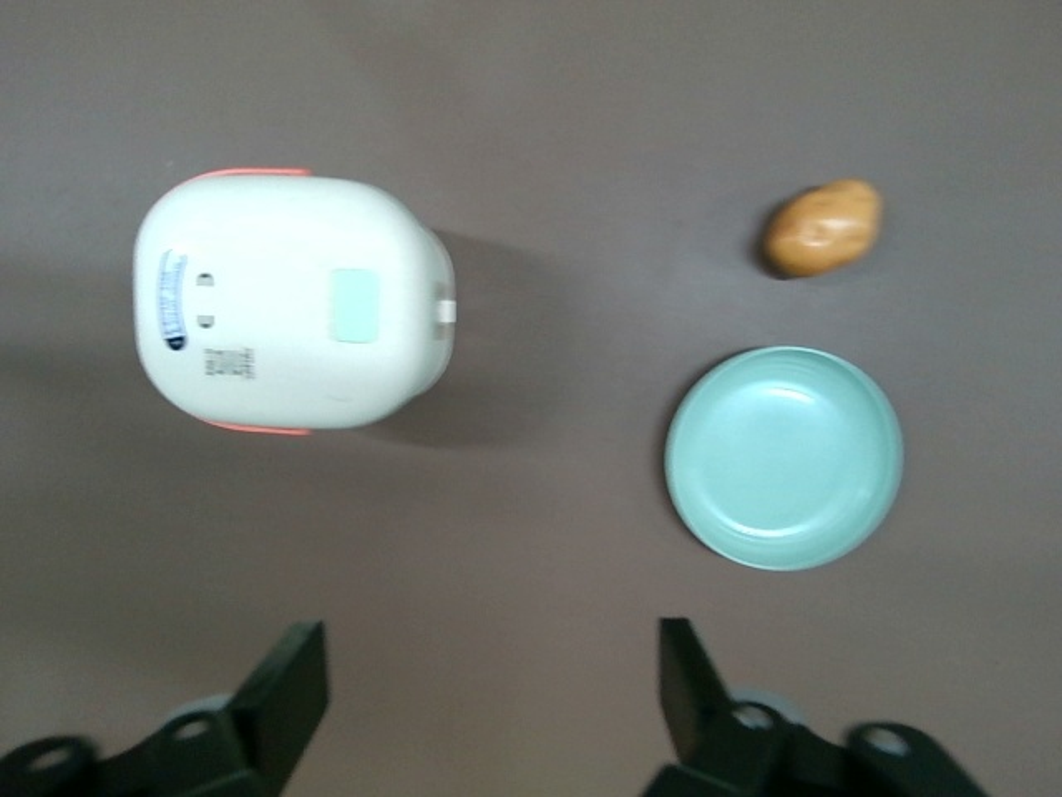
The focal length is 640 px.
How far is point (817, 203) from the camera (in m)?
0.51
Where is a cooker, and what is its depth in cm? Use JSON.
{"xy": [291, 303], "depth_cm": 39.3}
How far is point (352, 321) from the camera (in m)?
0.40
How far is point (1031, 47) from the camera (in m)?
0.53
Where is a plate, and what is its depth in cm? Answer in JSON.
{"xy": [784, 457], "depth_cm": 57.2}
